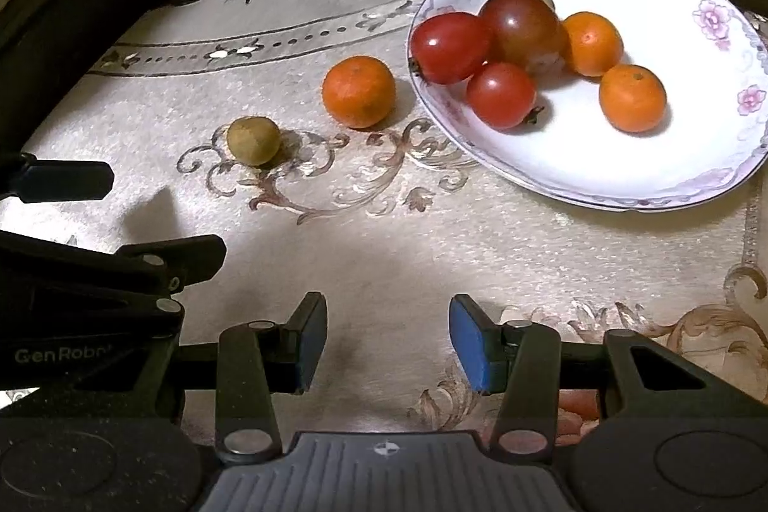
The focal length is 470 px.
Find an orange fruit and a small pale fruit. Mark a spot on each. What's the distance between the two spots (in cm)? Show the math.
Orange fruit: at (359, 88), depth ≈ 20.9 cm
Small pale fruit: at (254, 137), depth ≈ 20.9 cm
Offset across the image ≈ 5.4 cm
Depth offset = 20.9 - 20.9 = 0.0 cm
Total distance = √(offset across the image² + depth offset²) = √(5.4² + 0.0²) = 5.4 cm
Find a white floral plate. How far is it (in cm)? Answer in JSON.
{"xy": [679, 29], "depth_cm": 20.9}
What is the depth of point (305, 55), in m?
0.266
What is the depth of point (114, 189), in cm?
23.3
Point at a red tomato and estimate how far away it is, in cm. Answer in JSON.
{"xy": [451, 46], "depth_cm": 17.9}
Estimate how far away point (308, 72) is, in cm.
25.7
